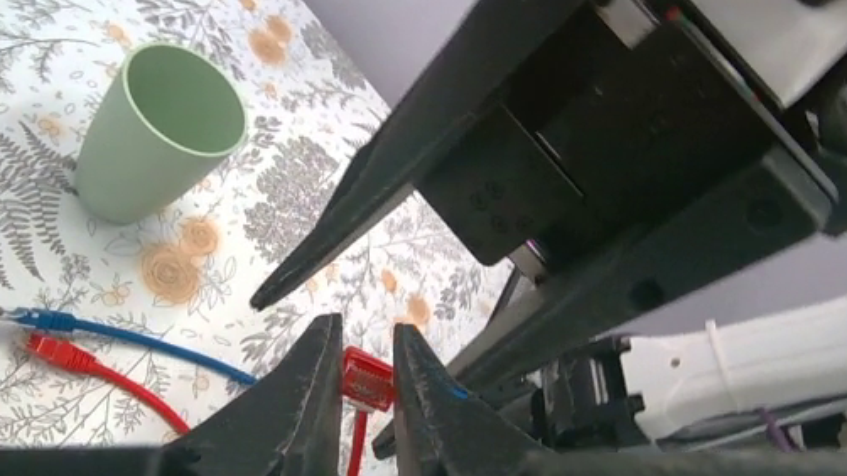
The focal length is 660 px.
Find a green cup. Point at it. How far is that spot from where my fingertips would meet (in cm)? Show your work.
Where the fingertips would meet: at (367, 336), depth ≈ 14.9 cm
Green cup: at (125, 156), depth ≈ 36.7 cm
Ahead = object depth - fingertip depth = 36.7 - 14.9 = 21.8 cm
Right of the fingertips ≈ -13.6 cm
Down from the fingertips ≈ -7.3 cm
Distance = sqrt(ahead^2 + right^2 + down^2) = sqrt(21.8^2 + (-13.6)^2 + (-7.3)^2) = 26.7 cm
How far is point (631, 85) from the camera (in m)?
0.165
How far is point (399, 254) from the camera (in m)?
0.624
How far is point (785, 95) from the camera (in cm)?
15.5
